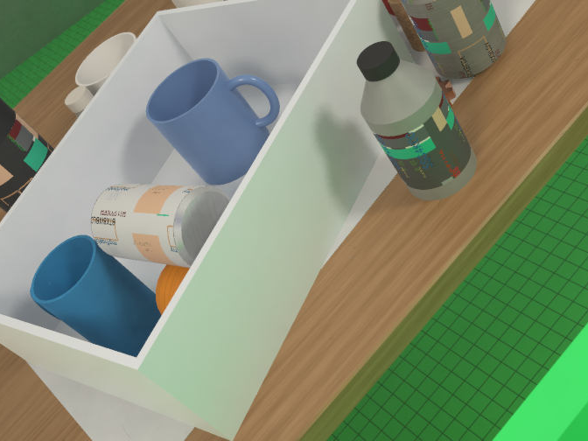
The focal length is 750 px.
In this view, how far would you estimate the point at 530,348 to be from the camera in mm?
1391

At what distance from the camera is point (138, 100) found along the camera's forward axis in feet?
2.804

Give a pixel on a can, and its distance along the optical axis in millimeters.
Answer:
(157, 221), 585 millimeters

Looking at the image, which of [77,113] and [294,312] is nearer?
[294,312]

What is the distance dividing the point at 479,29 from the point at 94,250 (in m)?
0.393

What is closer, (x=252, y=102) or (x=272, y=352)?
(x=272, y=352)

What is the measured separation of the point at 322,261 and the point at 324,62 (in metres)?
0.171

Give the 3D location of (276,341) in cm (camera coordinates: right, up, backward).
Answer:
(-1.4, -10.0, -62.2)

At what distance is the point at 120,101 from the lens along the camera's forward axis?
2.743 feet

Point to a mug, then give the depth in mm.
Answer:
(97,297), 651 mm

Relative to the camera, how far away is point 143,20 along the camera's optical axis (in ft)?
3.910

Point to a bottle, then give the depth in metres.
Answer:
(414,124), 0.580 metres

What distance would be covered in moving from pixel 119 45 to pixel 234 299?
480mm

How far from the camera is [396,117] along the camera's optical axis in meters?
0.576

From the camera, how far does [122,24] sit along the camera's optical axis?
4.023 feet

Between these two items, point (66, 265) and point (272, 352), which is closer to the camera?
point (272, 352)

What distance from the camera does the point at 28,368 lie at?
2.572ft

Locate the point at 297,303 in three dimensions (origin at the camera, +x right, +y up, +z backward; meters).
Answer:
(0.003, -0.070, -0.639)

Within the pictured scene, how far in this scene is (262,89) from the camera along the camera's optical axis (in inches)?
29.84

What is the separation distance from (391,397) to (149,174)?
0.805m
